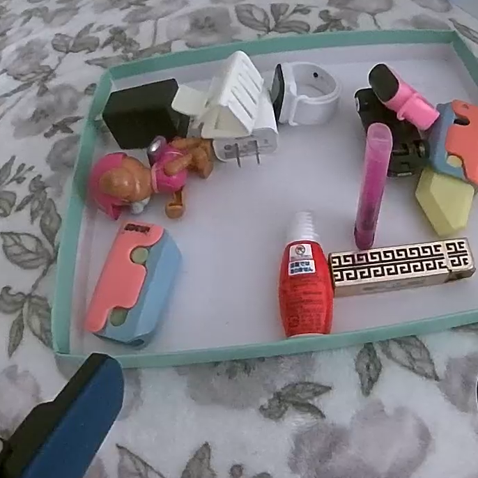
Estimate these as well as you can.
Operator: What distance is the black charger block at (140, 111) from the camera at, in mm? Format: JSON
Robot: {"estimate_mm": 263}
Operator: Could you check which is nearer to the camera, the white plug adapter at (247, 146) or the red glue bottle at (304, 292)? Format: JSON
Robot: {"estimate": "red glue bottle"}
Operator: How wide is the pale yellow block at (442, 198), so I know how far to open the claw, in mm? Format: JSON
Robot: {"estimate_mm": 34}
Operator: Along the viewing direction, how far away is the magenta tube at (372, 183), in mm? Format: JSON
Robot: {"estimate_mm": 198}
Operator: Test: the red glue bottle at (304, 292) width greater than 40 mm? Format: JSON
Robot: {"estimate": false}
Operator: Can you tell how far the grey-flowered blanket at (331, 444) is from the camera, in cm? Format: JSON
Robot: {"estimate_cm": 19.5}
